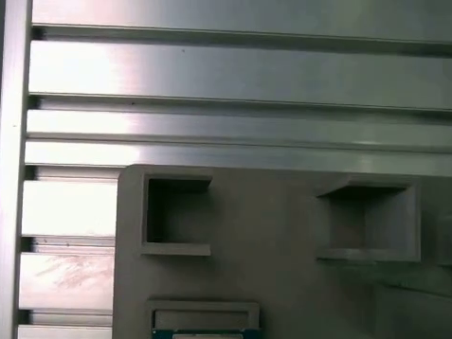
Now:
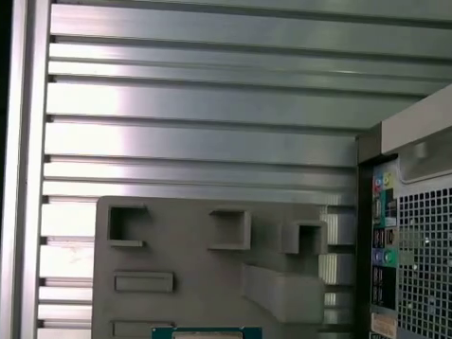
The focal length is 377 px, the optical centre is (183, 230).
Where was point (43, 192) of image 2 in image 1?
[25, 161]
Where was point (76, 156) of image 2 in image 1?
[83, 99]
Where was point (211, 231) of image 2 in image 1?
[323, 228]
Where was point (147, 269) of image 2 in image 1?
[209, 296]
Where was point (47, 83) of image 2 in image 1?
out of view
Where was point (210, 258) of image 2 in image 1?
[321, 275]
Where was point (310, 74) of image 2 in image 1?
out of view
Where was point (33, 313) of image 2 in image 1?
out of view
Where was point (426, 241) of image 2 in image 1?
out of view
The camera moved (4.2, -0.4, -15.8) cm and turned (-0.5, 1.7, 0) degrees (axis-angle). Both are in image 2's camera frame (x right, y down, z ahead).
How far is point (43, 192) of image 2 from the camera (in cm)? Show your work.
Match in image 1: (25, 161)
Lens distortion: small
Corrected for the turn = (25, 161) rotated by (0.5, -1.7, 0) degrees = (11, 157)
Parallax in y = 157 - 192 = -35 px
Pixels from centre = 157 - 230 = -73 px
Depth = (focal length * move down - pixels from centre * move ahead) / parallax = (377 * (-0.4) - (-73) * (-15.8)) / (-35) = (-150.8 - 1153.4) / (-35) = -1304.2 / (-35) = 37.3 cm
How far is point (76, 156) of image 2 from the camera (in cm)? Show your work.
Match in image 1: (83, 99)
Lens distortion: small
Corrected for the turn = (83, 99) rotated by (0.5, -1.7, 0) degrees = (71, 94)
Parallax in y = 94 - 156 = -62 px
Pixels from centre = 94 - 230 = -136 px
Depth = (focal length * move down - pixels from centre * move ahead) / parallax = (377 * (-0.4) - (-136) * (-15.8)) / (-62) = (-150.8 - 2148.8) / (-62) = -2299.6 / (-62) = 37.1 cm
